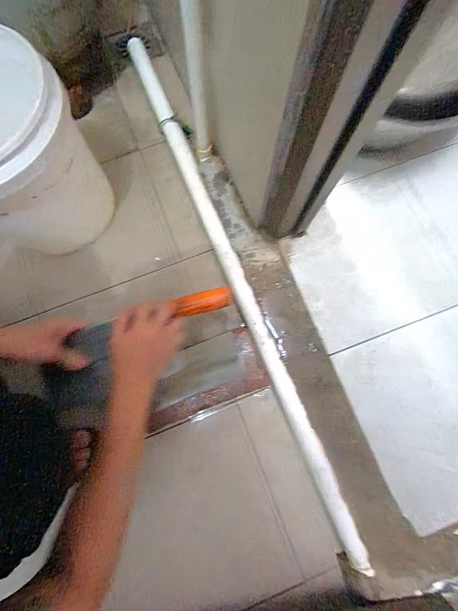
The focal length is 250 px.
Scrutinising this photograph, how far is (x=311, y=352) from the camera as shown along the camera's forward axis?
17.95 inches

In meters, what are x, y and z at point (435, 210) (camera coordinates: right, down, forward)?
(0.416, -0.192, 0.521)

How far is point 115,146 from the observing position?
22.69 inches

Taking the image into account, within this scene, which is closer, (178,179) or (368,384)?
(368,384)

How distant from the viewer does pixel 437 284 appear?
494mm

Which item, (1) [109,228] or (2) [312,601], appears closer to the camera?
(2) [312,601]

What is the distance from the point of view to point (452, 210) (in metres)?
0.528

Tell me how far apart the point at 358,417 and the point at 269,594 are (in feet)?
1.031

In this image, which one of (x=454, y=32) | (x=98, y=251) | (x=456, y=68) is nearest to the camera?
(x=454, y=32)

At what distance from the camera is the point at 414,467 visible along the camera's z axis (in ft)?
1.424

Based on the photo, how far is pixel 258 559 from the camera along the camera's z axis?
446mm

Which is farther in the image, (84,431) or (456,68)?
(456,68)

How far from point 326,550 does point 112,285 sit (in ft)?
1.994

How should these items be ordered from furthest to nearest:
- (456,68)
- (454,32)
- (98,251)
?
(98,251)
(456,68)
(454,32)

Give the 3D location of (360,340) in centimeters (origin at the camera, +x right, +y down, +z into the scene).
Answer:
(23.6, 6.2, 46.5)

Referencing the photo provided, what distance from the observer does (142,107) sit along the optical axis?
0.615m

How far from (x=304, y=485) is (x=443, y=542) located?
211mm

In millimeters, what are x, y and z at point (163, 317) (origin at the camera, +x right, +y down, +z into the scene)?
(-101, 18, 386)

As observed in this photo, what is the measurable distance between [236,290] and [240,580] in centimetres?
48.9

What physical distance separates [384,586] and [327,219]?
0.601m

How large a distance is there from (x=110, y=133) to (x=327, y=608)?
972 mm

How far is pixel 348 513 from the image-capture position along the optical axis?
1.366 feet

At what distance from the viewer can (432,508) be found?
0.422 meters
